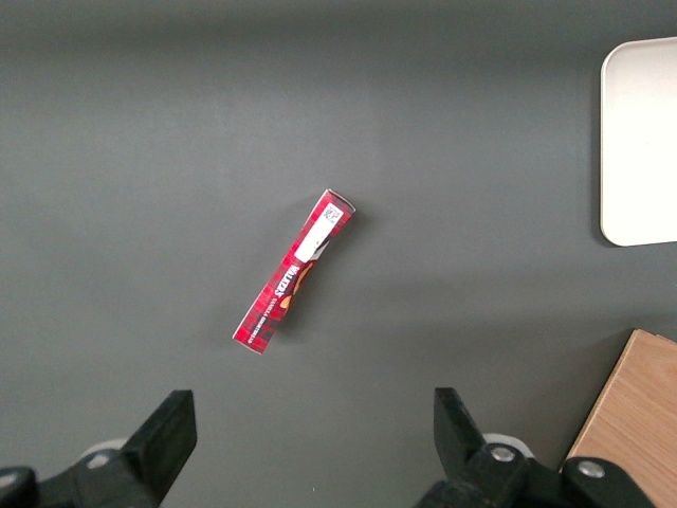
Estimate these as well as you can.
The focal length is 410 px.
In camera coordinates, the spot at pixel column 47, row 152 has a depth of 53.7 centimetres.
From where the picture was taken, the spot at pixel column 303, row 152 is about 53.9 centimetres away.
The range from the camera to the spot at pixel column 485, row 266 is 56.5 centimetres.
